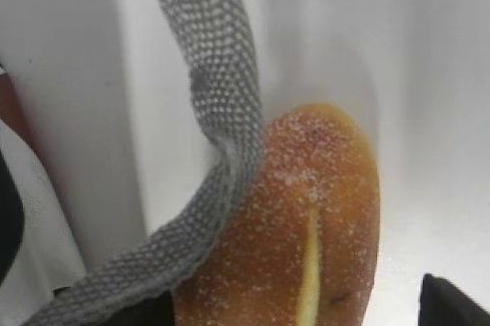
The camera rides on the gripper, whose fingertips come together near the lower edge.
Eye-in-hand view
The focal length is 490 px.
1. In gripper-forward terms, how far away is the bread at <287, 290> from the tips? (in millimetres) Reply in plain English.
About 9 millimetres along the axis.
